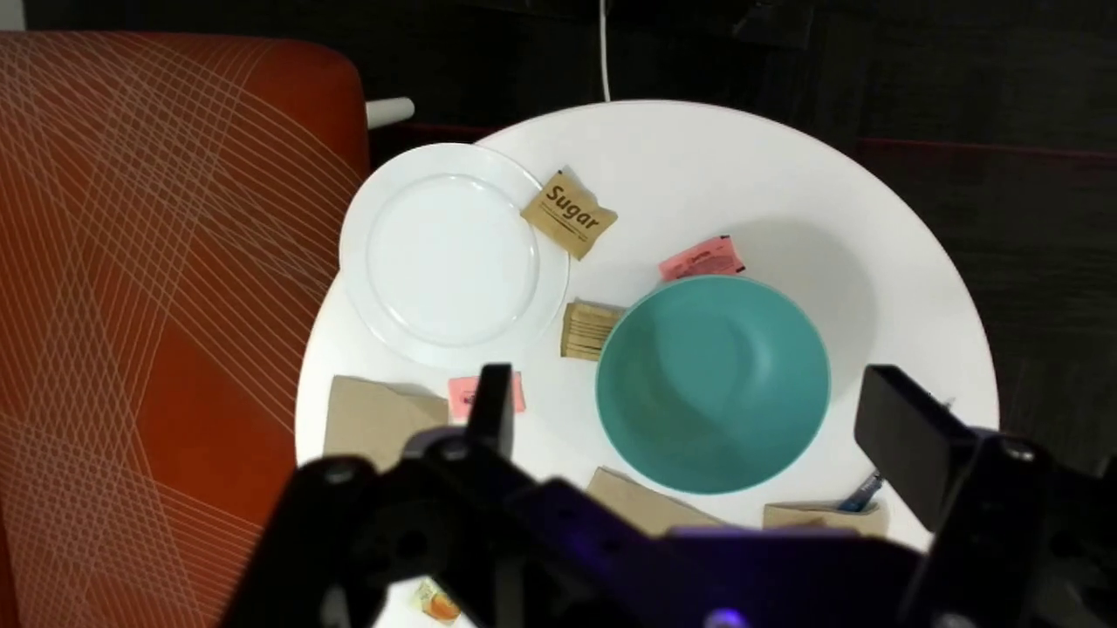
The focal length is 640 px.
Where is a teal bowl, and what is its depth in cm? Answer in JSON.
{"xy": [716, 365], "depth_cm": 53.2}
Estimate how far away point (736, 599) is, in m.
0.074
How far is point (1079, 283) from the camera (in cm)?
125.9
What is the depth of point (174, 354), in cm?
84.6
